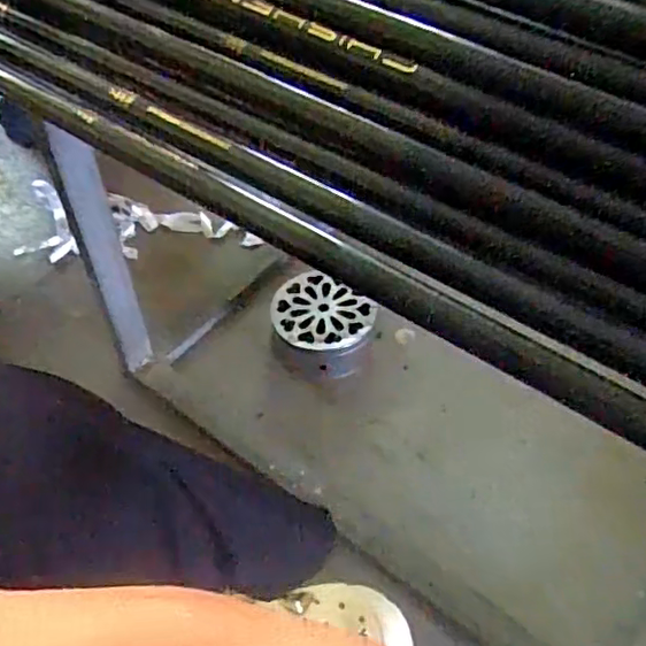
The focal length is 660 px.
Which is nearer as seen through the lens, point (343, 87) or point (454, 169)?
point (454, 169)

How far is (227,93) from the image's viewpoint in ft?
1.07

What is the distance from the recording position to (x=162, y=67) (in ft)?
1.12

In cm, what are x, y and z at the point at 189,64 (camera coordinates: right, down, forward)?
(-6.8, -13.0, 33.6)

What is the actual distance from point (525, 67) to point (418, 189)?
2.69 inches

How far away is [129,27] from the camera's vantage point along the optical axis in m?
0.35

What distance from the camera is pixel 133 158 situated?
0.31m

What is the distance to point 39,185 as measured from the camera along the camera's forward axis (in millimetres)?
1025

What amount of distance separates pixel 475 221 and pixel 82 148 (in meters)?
0.42

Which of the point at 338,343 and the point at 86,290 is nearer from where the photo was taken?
the point at 338,343

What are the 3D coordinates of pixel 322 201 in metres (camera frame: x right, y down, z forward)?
(0.000, -0.053, 0.293)

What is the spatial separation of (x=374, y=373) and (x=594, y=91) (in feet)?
2.00

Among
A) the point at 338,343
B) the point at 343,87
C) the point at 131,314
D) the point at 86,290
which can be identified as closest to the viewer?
the point at 343,87

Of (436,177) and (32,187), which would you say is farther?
(32,187)

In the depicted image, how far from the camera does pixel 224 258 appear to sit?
38.92 inches

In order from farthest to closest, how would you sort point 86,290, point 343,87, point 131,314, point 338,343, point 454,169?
point 86,290 > point 338,343 > point 131,314 > point 343,87 > point 454,169

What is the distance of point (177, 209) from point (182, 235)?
45 millimetres

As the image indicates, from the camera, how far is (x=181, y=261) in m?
0.99

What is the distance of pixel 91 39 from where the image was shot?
0.36 meters

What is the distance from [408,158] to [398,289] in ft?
0.23

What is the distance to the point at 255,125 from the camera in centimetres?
32.4

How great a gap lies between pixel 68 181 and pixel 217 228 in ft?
1.33

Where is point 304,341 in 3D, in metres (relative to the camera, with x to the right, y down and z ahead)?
(-0.023, 0.023, 0.820)
